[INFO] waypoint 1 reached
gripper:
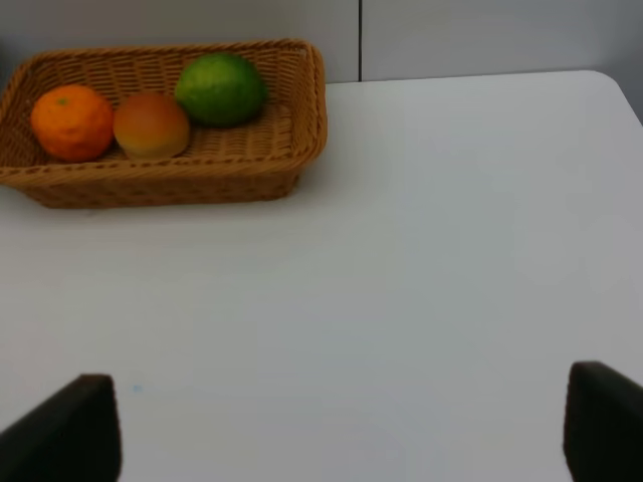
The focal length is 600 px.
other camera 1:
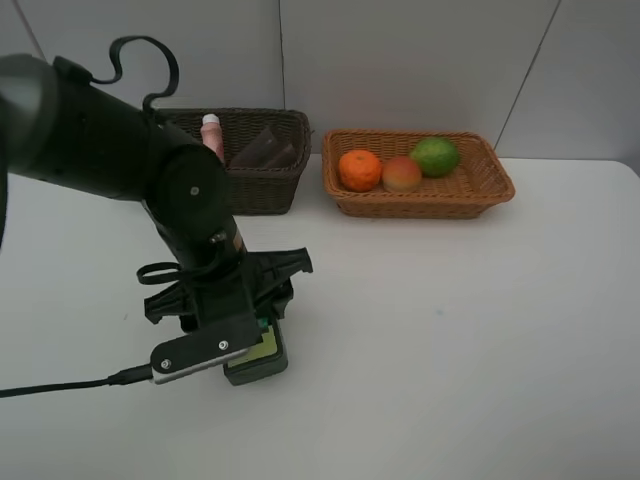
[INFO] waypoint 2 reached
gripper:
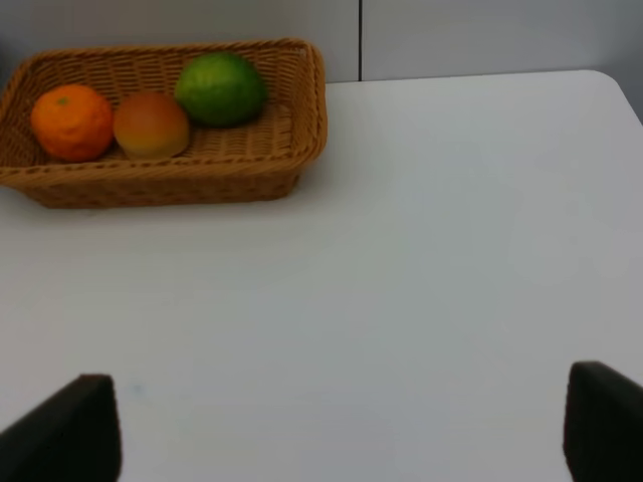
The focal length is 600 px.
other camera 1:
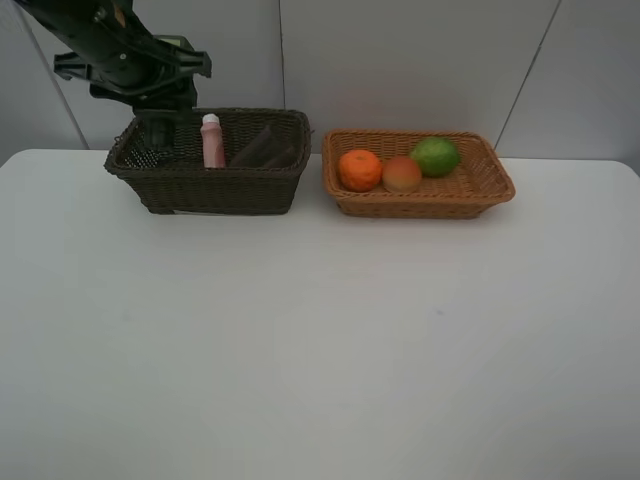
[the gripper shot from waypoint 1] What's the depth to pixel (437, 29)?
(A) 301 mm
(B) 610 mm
B
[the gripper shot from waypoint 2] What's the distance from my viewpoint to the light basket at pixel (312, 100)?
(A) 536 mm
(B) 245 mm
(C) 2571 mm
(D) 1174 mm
A
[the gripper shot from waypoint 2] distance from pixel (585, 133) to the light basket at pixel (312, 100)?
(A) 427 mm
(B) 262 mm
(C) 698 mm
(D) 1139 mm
B
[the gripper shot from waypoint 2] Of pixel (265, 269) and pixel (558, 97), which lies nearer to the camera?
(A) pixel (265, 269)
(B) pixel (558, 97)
A
